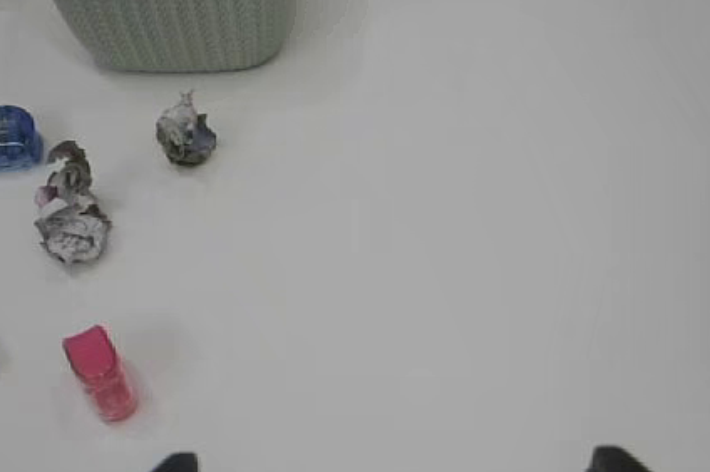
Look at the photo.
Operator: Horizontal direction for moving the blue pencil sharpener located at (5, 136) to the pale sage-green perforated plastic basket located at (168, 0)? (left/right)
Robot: Right.
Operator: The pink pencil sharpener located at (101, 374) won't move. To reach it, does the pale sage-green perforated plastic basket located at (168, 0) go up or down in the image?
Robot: Down.
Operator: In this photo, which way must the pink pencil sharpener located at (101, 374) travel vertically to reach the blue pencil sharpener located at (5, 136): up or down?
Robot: Up.
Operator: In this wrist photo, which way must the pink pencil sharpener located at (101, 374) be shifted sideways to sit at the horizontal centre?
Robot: Right.
